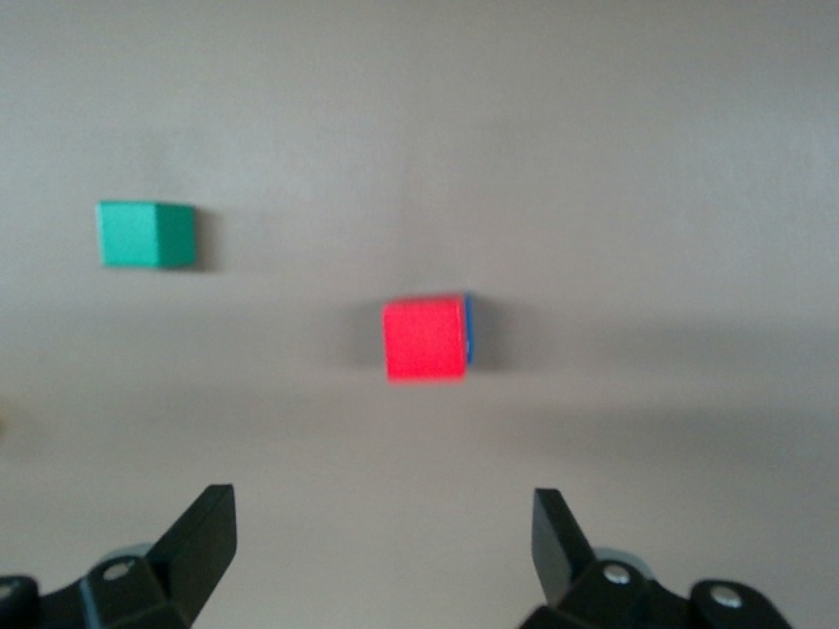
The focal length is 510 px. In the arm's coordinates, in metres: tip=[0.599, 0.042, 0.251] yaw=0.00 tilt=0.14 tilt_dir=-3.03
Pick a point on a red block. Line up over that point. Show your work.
Red block: at (425, 340)
Going straight down, the gripper lands at: (439, 378)
Gap right in the picture ≈ -0.008 m
Gap up in the picture ≈ 0.025 m
Picture right, in the arm's axes = (cos(yaw), sin(yaw)) = (cos(0.00), sin(0.00)) = (1.000, 0.000)
Picture up, in the arm's axes = (-sin(yaw), cos(yaw)) = (0.000, 1.000)
Move = gap right · picture right + gap up · picture up = -0.008 · (1.000, 0.000) + 0.025 · (0.000, 1.000) = (-0.008, 0.025) m
Target = tip + move = (0.599, 0.042) + (-0.008, 0.025) = (0.591, 0.067) m
Length of the move = √((-0.008)² + 0.025²) = 0.026 m
Lined up to begin with (within 0.02 m)? 0.026 ≥ 0.02, so no
